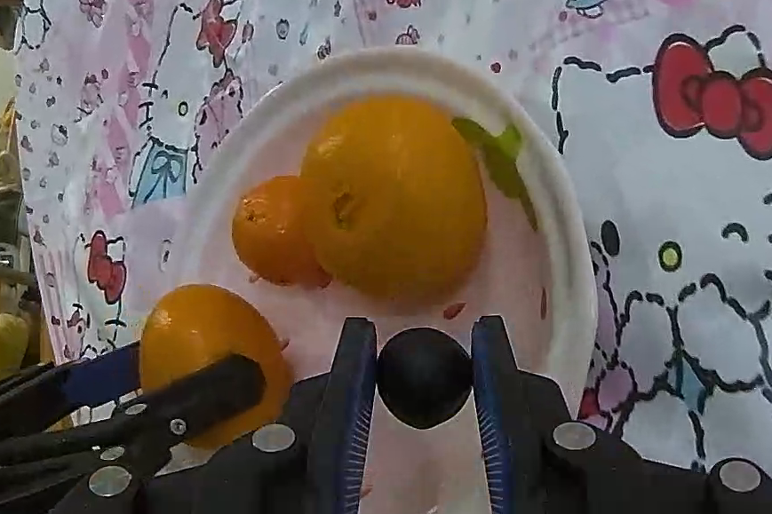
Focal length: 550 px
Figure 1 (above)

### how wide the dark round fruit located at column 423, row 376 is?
I'd put it at 22 mm.

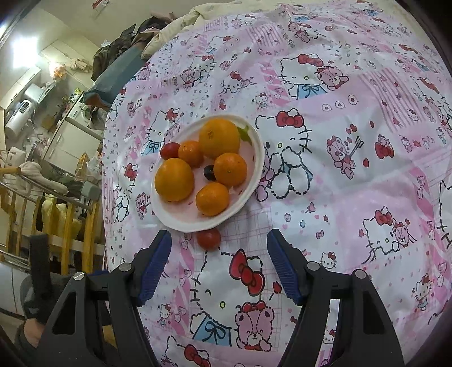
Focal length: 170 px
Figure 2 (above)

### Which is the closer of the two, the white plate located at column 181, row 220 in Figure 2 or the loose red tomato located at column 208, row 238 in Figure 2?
It's the loose red tomato.

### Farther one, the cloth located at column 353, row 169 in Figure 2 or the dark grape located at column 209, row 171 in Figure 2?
I'd go with the dark grape.

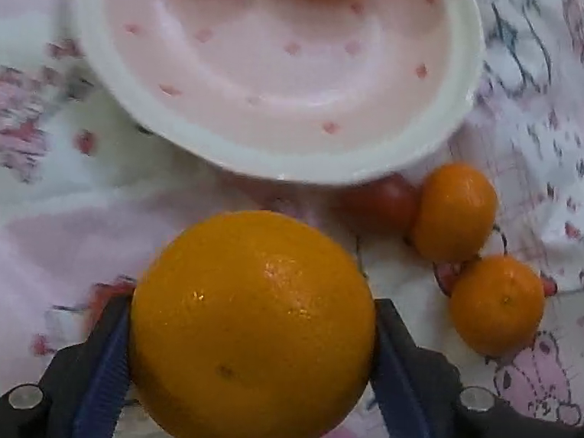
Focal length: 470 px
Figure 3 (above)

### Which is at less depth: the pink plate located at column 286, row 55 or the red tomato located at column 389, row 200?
The red tomato, I think.

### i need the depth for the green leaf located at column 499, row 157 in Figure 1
Maybe 173 mm.

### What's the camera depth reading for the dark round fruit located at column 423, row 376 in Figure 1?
About 111 mm from the camera.

